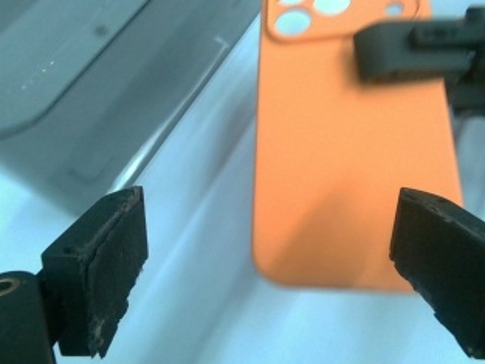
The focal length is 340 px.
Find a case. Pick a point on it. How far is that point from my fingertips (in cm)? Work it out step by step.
Where the fingertips would meet: at (269, 208), depth: about 11.4 cm
Case: at (354, 155), depth: about 13.1 cm
Ahead = object depth - fingertip depth = 13.1 - 11.4 = 1.7 cm
Right of the fingertips: about 3.5 cm
Down from the fingertips: about -1.9 cm
Distance = sqrt(ahead^2 + right^2 + down^2) = sqrt(1.7^2 + 3.5^2 + (-1.9)^2) = 4.3 cm
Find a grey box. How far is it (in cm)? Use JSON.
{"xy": [28, 78], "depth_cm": 21.4}
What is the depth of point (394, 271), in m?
0.114
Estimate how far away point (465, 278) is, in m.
0.069
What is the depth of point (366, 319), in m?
0.184
